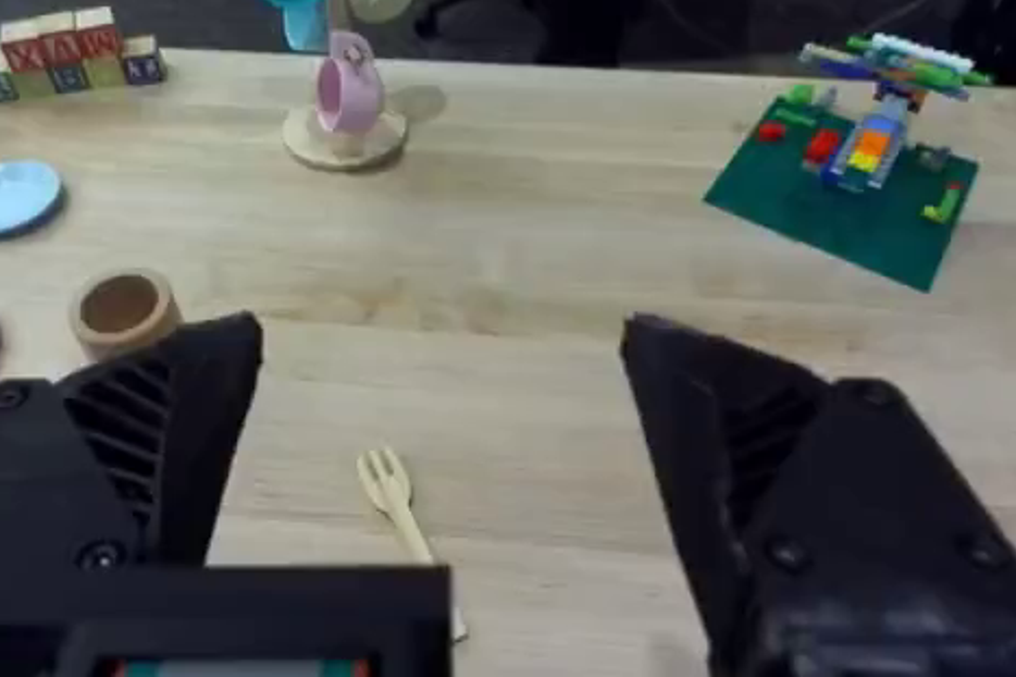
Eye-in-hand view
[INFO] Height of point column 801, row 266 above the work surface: 0.0 centimetres
